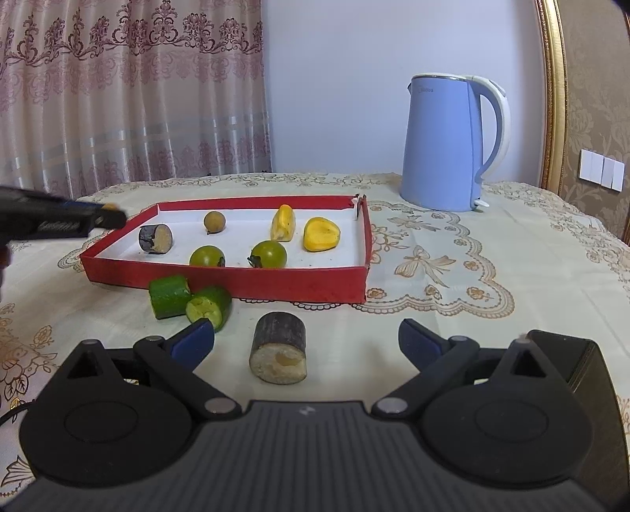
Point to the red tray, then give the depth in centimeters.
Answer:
(236,282), 23.5 centimeters

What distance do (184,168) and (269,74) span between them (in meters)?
0.633

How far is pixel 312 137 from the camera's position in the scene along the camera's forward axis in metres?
1.271

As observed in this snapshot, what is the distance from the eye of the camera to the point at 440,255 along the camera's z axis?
0.301 meters

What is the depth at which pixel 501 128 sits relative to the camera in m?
0.342

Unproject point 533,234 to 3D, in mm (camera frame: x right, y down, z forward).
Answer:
(340, -24, 345)

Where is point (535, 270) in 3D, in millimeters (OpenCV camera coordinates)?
(260, 23, 259)

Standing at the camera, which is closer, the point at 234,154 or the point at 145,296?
the point at 145,296

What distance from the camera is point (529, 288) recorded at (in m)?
0.232

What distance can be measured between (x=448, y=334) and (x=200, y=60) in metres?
1.327

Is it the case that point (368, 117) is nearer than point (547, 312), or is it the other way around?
point (547, 312)

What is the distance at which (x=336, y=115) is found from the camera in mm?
1166

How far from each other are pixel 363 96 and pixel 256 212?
0.923 meters

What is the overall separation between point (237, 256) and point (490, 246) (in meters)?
0.305

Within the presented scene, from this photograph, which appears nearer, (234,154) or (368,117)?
(368,117)

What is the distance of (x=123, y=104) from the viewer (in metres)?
0.819

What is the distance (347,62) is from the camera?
3.378ft

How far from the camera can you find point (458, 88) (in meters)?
0.362

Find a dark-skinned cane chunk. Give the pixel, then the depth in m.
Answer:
[156, 238], 0.311 m
